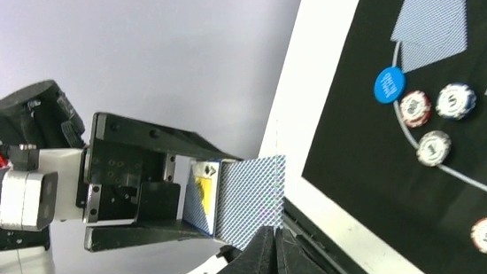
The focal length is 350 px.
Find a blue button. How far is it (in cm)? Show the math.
Location: (388, 85)
Edge pixels: (389, 66), (389, 103)
Span in pixels = 103 − 66 = 37 px
Physical span ≈ 5.2 cm
Distance = focal length × physical span ÷ span in pixels = 350 × 5.2 ÷ 37 = 49.2 cm
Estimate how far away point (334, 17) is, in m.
0.596
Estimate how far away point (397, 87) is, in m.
0.479
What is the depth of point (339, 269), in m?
0.566
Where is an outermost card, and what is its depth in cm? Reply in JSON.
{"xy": [252, 199], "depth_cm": 23.6}
